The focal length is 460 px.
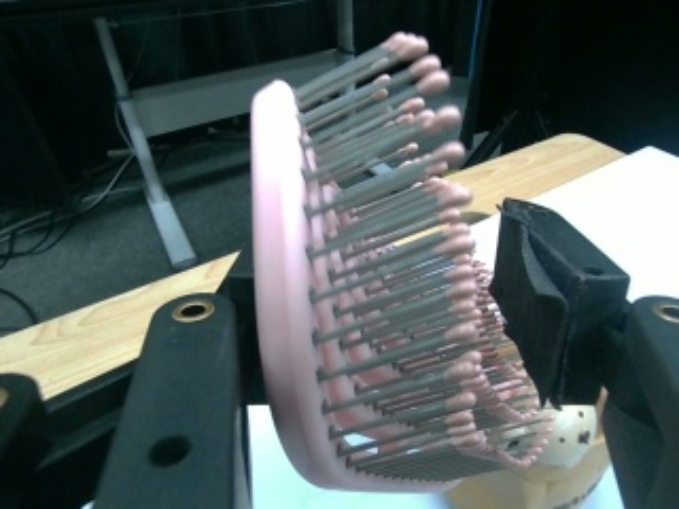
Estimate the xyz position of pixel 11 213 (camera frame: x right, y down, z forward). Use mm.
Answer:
(-1145, -146, 1708)

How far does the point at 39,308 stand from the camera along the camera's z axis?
1334mm

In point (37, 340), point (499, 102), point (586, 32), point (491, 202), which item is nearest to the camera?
point (37, 340)

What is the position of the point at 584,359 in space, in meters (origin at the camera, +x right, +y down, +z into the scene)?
(0.045, 0.019, 0.081)

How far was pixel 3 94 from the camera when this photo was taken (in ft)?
4.12

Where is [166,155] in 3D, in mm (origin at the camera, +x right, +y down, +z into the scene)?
(-715, -412, 1985)

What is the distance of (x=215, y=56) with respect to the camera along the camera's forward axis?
166.2cm

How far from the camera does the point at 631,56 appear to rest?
1.03m

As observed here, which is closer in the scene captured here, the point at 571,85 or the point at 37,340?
the point at 37,340

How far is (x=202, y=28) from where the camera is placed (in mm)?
1587

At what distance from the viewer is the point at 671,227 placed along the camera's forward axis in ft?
1.22

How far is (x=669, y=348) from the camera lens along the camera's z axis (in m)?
0.06

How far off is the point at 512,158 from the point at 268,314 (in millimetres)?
504

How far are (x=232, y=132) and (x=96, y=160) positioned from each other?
1.831ft

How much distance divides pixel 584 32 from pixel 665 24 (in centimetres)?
23.4

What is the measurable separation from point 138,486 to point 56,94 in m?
1.78

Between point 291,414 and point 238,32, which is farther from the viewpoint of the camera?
point 238,32

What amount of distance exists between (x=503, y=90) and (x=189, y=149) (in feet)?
4.31

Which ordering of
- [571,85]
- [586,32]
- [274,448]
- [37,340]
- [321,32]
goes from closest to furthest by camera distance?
[274,448] → [37,340] → [586,32] → [571,85] → [321,32]

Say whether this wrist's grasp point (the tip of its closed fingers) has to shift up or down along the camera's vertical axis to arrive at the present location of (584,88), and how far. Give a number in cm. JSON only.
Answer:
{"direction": "up", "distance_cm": 45.4}

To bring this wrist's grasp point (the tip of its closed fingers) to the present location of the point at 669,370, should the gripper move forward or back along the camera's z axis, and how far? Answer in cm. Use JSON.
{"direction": "back", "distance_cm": 5.2}

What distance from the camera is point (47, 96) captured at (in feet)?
4.93

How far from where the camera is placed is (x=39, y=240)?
157.4 centimetres

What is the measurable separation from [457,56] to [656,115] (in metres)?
1.41

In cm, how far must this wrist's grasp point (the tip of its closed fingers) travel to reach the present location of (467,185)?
38.4

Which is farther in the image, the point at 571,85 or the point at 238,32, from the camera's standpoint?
the point at 238,32

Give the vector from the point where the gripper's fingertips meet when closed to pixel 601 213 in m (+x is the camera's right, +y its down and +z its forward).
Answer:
(0.217, -0.039, 0.284)
